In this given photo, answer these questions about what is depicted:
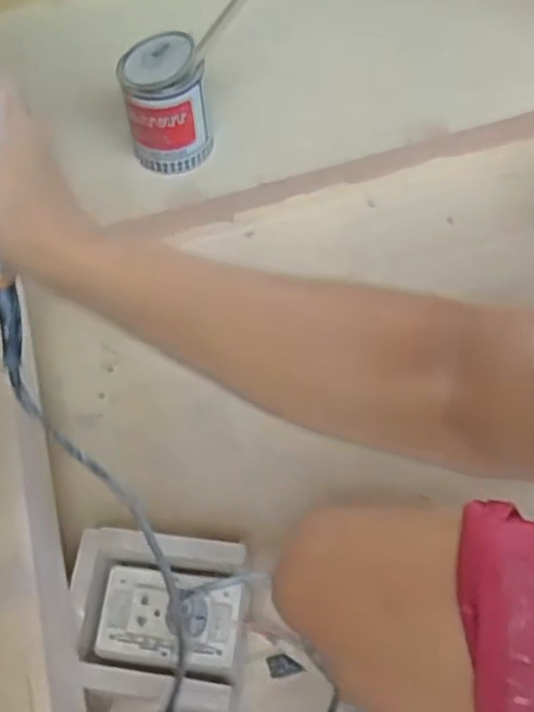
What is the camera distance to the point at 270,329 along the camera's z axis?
0.379m

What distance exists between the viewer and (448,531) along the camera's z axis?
56.5cm

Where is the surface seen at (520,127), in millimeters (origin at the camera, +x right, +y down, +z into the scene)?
(327, -298, 967)

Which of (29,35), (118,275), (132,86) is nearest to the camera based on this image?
(118,275)

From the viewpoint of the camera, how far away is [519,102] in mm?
1019

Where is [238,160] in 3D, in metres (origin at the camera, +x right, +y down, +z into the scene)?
(-0.040, -0.279, 1.036)

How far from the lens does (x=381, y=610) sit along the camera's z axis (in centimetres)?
53.8

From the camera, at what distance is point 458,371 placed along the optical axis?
36.4cm

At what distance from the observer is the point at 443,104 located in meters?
1.030

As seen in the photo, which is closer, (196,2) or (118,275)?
(118,275)

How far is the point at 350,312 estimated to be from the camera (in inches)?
14.70

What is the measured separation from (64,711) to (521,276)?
71.8cm

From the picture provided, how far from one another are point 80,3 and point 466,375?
106.1 cm

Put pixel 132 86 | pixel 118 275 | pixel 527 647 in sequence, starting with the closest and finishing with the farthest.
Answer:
pixel 118 275 → pixel 527 647 → pixel 132 86

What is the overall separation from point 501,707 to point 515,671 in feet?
0.077

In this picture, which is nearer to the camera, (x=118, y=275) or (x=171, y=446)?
(x=118, y=275)

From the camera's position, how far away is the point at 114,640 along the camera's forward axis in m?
0.655

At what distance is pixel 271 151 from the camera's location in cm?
104.2

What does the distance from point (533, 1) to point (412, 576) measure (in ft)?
2.901

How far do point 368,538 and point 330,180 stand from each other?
0.528 meters

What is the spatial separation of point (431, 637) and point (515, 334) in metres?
0.258

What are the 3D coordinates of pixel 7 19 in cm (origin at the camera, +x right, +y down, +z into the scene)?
(-42.2, -54.8, 113.6)

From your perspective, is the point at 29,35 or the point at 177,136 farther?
the point at 29,35
